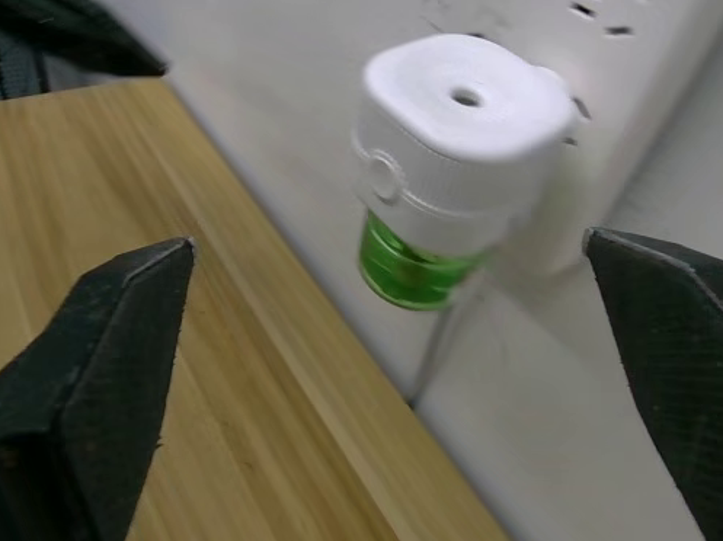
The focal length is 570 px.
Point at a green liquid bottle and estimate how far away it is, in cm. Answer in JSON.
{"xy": [412, 262], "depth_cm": 17.4}
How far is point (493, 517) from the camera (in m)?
0.319
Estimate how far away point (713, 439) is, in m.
0.069
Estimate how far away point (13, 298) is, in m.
0.387
